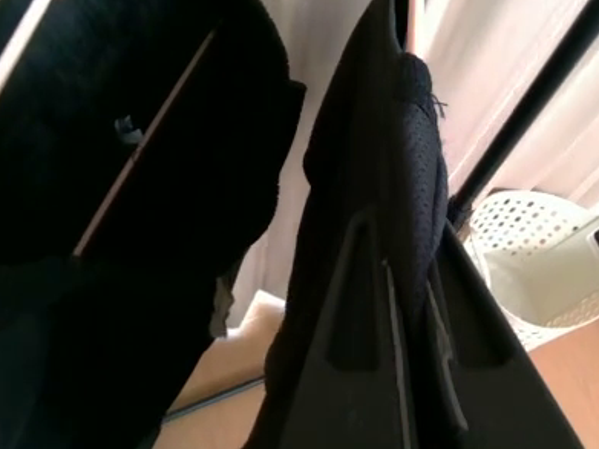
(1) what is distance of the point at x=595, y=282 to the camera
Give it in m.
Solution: 1.202 m
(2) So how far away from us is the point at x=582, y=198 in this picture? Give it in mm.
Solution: 1333 mm
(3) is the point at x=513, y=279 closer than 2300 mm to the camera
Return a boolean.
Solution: true
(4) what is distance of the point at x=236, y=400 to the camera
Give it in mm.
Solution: 1176 mm
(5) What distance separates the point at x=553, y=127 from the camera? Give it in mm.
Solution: 946 mm
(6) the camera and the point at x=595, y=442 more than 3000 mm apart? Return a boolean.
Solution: false
